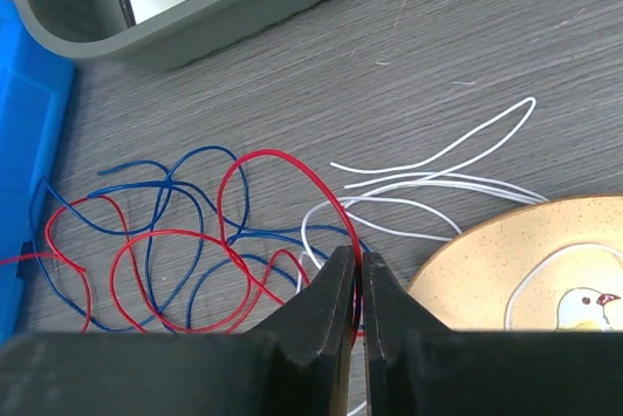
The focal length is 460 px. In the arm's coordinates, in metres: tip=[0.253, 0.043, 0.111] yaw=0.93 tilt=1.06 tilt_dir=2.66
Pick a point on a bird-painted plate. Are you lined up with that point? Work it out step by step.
Bird-painted plate: at (611, 263)
Spot straight below the gripper: (411, 271)
Gap right in the image ≈ 0.093 m
Gap up in the image ≈ 0.002 m
Image right, in the arm's axes = (cos(yaw), sin(yaw)) = (cos(0.93), sin(0.93)) = (0.598, 0.802)
Image up, in the arm's axes = (-sin(yaw), cos(yaw)) = (-0.802, 0.598)
Move = gap right × image right + gap up × image up = 0.093 × (0.598, 0.802) + 0.002 × (-0.802, 0.598) = (0.054, 0.076) m
Target = tip + move = (0.253, 0.043) + (0.054, 0.076) = (0.307, 0.119) m
Distance to move = √(0.054² + 0.076²) = 0.093 m
Lined up (within 0.02 m)? 0.093 ≥ 0.02, so no
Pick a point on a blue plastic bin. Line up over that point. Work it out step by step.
Blue plastic bin: at (28, 79)
Spot straight below the gripper: (411, 271)
Gap right in the image ≈ -0.218 m
Gap up in the image ≈ 0.112 m
Image right, in the arm's axes = (cos(yaw), sin(yaw)) = (cos(0.93), sin(0.93)) = (0.598, 0.802)
Image up, in the arm's axes = (-sin(yaw), cos(yaw)) = (-0.802, 0.598)
Move = gap right × image right + gap up × image up = -0.218 × (0.598, 0.802) + 0.112 × (-0.802, 0.598) = (-0.220, -0.108) m
Target = tip + move = (0.253, 0.043) + (-0.220, -0.108) = (0.033, -0.065) m
Distance to move = √((-0.220)² + (-0.108)²) = 0.245 m
Lined up before the move (within 0.02 m)? 0.245 ≥ 0.02, so no
